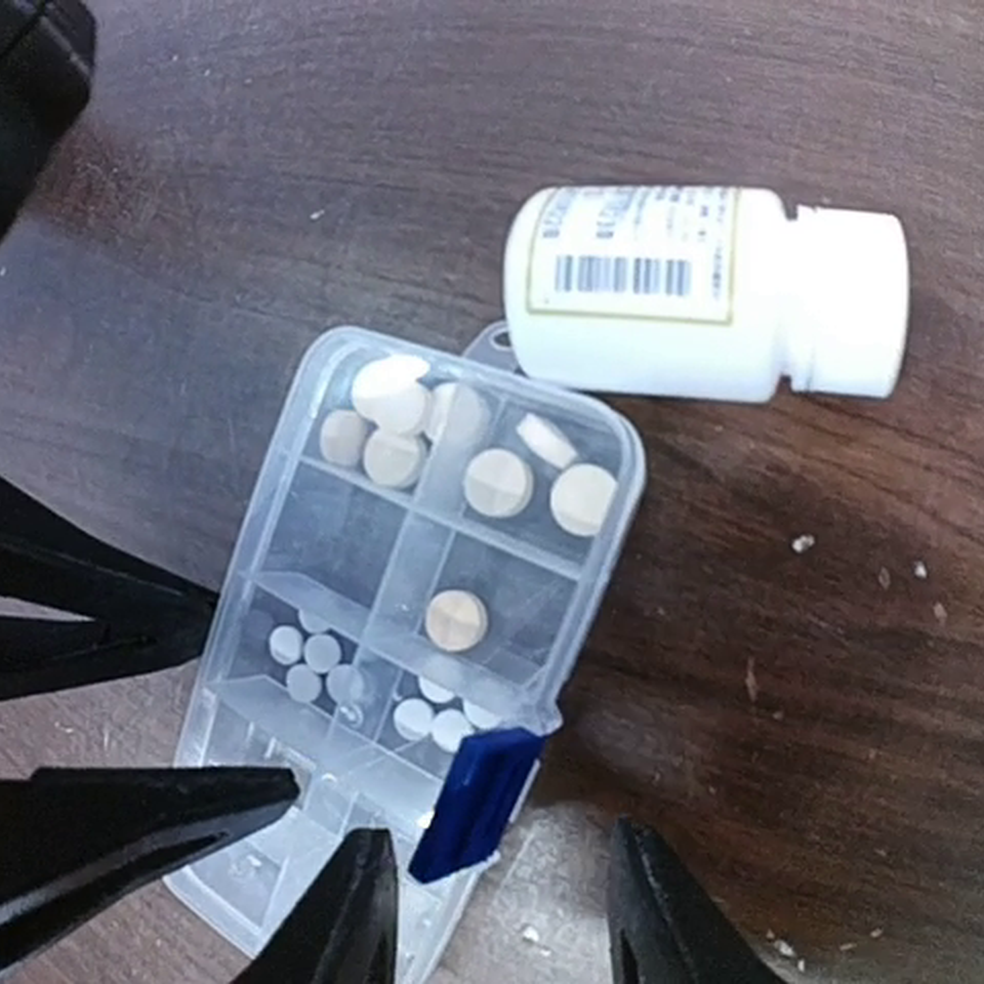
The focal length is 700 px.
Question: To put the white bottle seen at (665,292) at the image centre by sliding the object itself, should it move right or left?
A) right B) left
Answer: B) left

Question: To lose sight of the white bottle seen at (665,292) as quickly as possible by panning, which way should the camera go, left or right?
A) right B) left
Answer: B) left

